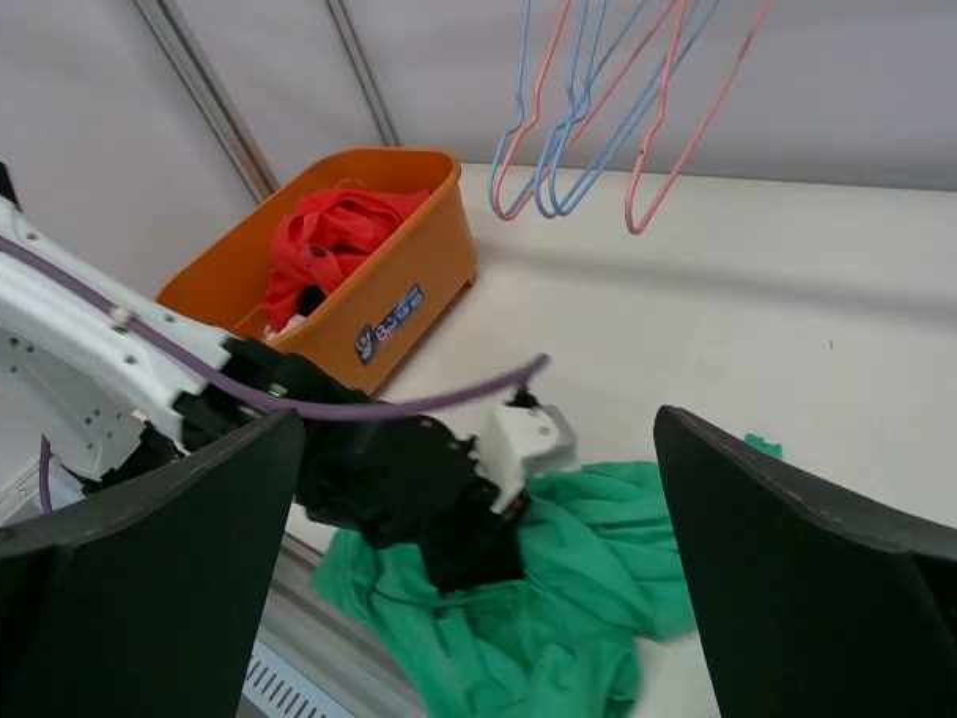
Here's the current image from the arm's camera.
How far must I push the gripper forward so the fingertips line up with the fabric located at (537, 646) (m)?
0.033m
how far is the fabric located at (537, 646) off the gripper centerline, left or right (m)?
right: 0.042m
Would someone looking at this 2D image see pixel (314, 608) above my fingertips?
no
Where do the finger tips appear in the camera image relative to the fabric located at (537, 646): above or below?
above
